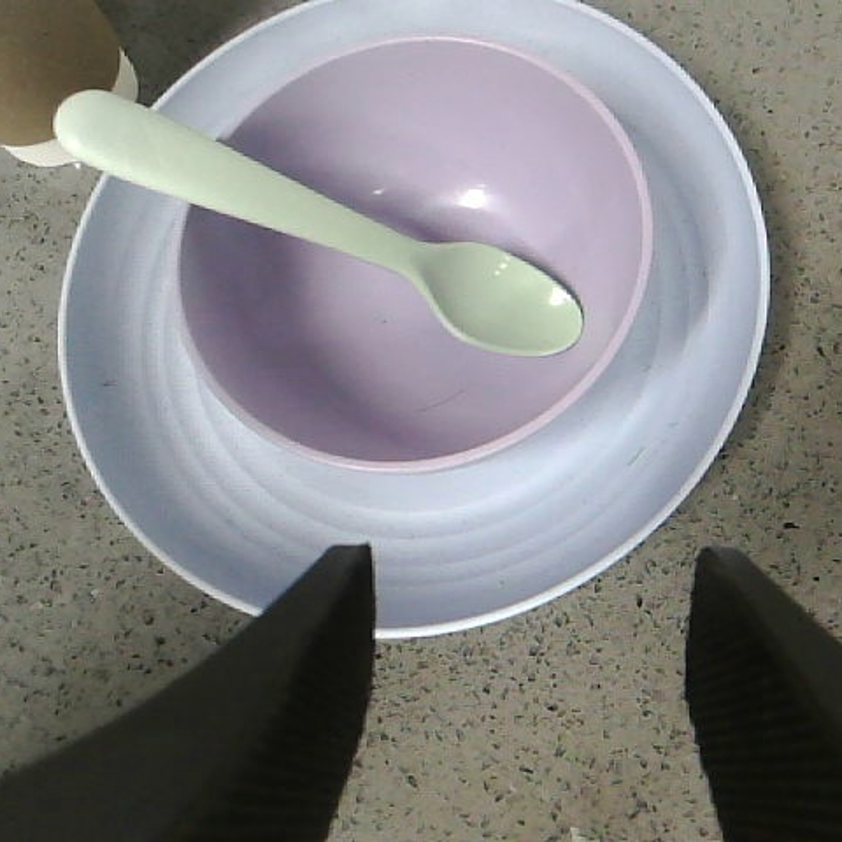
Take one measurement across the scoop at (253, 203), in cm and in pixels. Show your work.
Physical size ≈ 14.9 cm
Opposite edges: (55, 124), (580, 334)
Apparent size = sqrt((580 - 55)^2 + (334 - 124)^2) = 565 px
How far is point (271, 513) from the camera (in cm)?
25.7
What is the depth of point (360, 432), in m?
0.25
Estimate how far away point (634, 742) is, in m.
0.23
